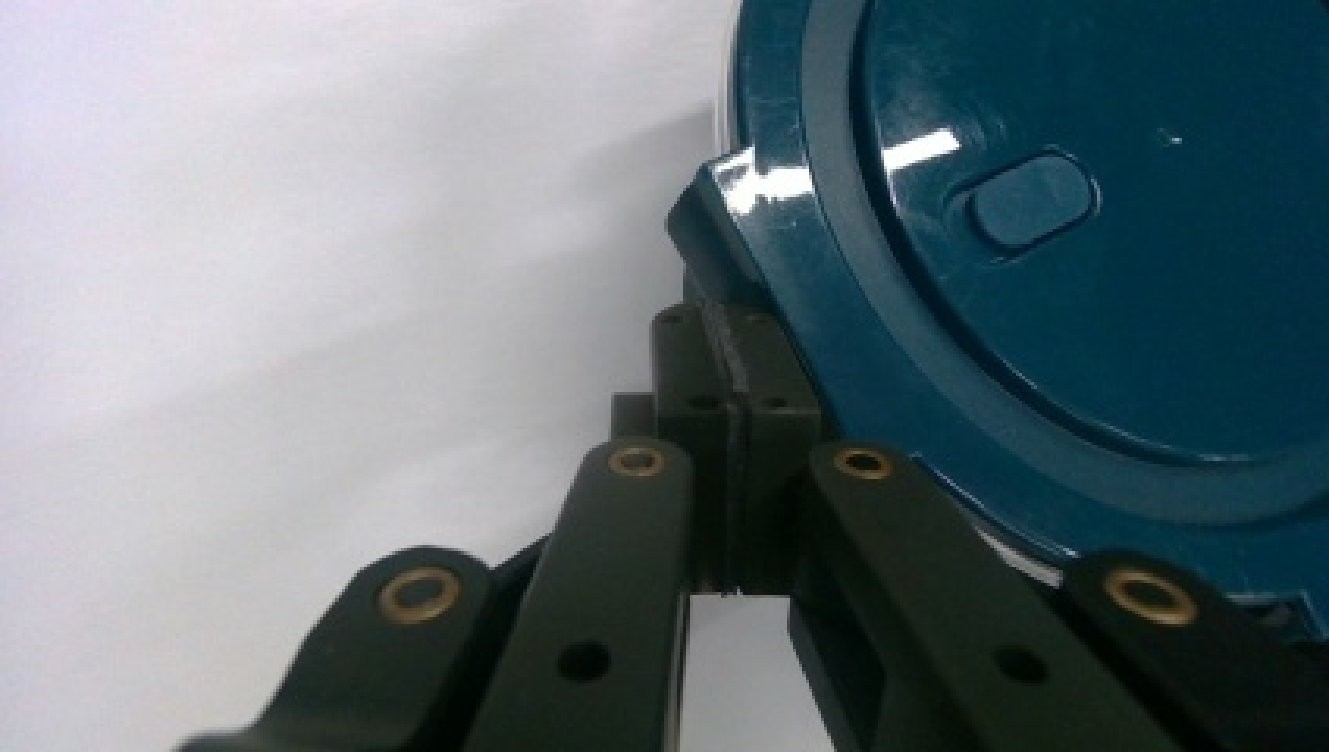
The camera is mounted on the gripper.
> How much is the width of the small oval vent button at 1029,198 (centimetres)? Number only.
1.2
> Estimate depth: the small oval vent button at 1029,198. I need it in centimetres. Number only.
10.3
